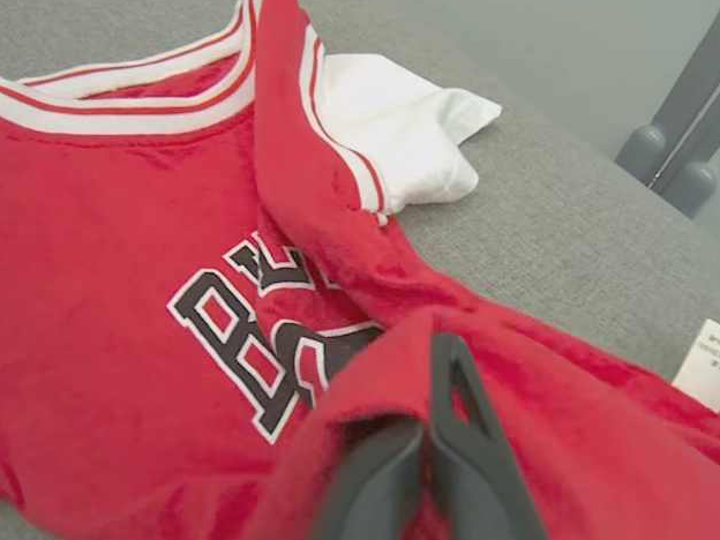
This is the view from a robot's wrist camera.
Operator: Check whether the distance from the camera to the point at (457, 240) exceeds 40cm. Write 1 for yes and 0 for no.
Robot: 0
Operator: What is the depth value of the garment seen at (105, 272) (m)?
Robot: 0.224m
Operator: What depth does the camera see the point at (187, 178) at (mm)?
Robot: 262mm
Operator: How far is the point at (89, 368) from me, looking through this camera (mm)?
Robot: 198mm
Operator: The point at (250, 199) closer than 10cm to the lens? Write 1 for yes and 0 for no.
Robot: 0
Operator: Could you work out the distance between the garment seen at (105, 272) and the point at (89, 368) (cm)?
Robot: 4.2cm
